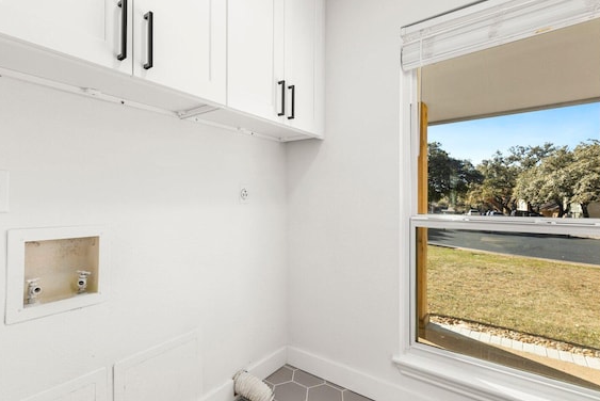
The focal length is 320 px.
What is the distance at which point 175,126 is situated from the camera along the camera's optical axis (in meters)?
1.42

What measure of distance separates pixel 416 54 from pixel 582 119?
74 cm

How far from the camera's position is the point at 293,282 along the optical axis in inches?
82.5

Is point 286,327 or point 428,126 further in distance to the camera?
point 286,327

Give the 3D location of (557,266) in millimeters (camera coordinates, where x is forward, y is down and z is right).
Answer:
(1386, 275, 1073)

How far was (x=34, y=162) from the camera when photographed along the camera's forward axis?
3.26 feet

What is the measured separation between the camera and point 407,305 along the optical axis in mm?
1718

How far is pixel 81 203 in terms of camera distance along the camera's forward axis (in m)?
1.11

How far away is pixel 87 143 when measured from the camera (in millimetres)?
1127

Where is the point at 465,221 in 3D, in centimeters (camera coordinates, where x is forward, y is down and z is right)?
(156, 10, 78)

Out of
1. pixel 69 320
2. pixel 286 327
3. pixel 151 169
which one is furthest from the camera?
pixel 286 327

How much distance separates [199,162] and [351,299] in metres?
1.14

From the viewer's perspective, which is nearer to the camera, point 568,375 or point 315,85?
point 568,375

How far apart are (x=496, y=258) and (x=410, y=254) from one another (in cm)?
37

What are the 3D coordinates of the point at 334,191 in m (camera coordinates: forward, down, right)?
(1.90, -0.05, 0.20)

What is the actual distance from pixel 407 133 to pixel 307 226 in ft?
2.62

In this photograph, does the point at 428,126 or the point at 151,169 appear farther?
the point at 428,126

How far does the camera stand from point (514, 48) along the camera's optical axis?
147cm

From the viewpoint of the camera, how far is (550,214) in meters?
1.40

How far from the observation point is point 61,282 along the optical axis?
3.66ft

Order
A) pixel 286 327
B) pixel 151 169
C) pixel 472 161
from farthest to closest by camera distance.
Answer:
pixel 286 327 → pixel 472 161 → pixel 151 169

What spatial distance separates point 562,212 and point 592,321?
0.45 meters

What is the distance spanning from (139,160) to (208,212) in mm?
424
